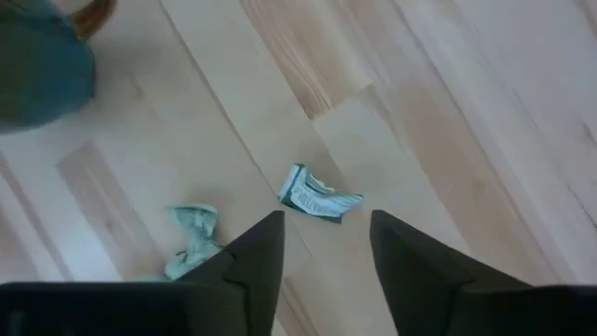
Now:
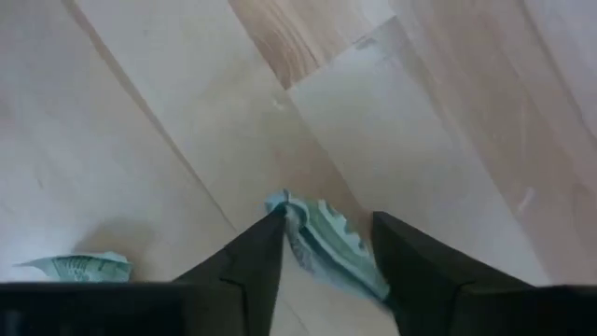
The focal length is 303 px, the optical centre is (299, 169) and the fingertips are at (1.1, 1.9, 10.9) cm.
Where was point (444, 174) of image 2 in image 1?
[399, 172]
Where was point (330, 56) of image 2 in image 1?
[336, 104]
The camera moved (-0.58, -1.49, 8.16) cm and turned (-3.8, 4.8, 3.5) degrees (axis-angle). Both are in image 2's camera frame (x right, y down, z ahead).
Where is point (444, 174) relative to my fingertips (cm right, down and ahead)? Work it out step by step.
Match in image 1: (399, 172)
Lens distortion: small
Without the rotation = (399, 172) rotated by (3.8, -4.8, -3.5) degrees = (371, 147)
Disparity in x = 371 - 444 = -73 px
Pixels from centre = 371 - 299 = 72 px
Depth = (focal length * move right - pixels from centre * move ahead) / disparity = (303 * (-0.58) - 72 * 8.16) / (-73) = (-175.74 - 587.52) / (-73) = -763.26 / (-73) = 10.5 cm
Right of the camera = (x - centre x) * depth / focal length = (444 - 299) * 10.5 / 303 = 5.0 cm
Down from the camera = (y - centre y) * depth / focal length = (174 - 169) * 10.5 / 303 = 0.2 cm
Offset = (right, down, depth) - fingertips = (5.0, 0.2, 10.5) - (1.1, 1.9, 10.9) = (3.9, -1.7, -0.4) cm
Between the fingers? maybe
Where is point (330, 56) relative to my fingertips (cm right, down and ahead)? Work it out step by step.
Match in image 1: (336, 104)
Lens distortion: small
Without the rotation = (336, 104) rotated by (3.8, -4.8, -3.5) degrees = (306, 82)
Disparity in y = 82 - 56 = 26 px
Pixels from centre = 82 - 169 = -87 px
Depth = (focal length * move down - pixels from centre * move ahead) / disparity = (303 * (-1.49) - (-87) * 8.16) / 26 = (-451.47 - (-709.92)) / 26 = 258.45 / 26 = 9.9 cm
Right of the camera = (x - centre x) * depth / focal length = (330 - 299) * 9.9 / 303 = 1.0 cm
Down from the camera = (y - centre y) * depth / focal length = (56 - 169) * 9.9 / 303 = -3.7 cm
Offset = (right, down, depth) - fingertips = (1.0, -3.7, 9.9) - (1.1, 1.9, 10.9) = (-0.1, -5.6, -1.0) cm
Between the fingers? no
